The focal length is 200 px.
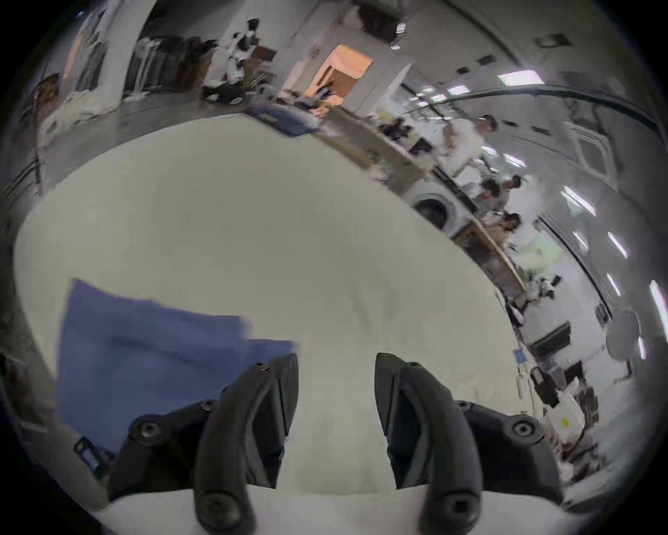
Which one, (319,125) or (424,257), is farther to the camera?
(319,125)

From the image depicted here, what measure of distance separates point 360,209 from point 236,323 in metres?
0.473

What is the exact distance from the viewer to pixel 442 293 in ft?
1.806

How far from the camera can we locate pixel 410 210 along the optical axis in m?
0.925

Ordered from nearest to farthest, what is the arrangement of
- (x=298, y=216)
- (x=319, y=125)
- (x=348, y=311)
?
(x=348, y=311)
(x=298, y=216)
(x=319, y=125)

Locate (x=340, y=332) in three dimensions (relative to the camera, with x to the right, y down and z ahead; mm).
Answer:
(9, 94, 279)

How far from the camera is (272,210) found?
1.157ft

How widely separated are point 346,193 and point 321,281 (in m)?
0.369

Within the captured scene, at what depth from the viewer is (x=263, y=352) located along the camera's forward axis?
0.669 ft

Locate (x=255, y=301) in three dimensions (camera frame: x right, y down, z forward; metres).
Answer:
(-0.099, 0.043, 0.236)

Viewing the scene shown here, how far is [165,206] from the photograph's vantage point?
8.92 inches

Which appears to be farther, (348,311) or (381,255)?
(381,255)

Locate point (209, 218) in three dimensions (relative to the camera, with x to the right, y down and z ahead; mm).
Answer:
(-194, -77, 263)

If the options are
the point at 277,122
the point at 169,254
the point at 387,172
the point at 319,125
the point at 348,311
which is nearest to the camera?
the point at 169,254

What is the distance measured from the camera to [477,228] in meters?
1.412

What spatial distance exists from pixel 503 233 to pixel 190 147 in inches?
102.98

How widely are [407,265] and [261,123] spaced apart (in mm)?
753

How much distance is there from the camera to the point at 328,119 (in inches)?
48.24

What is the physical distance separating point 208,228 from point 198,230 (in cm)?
1.6

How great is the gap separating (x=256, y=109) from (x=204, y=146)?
1.479ft

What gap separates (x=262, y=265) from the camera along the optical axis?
0.896 ft

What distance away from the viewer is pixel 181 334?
16.1cm
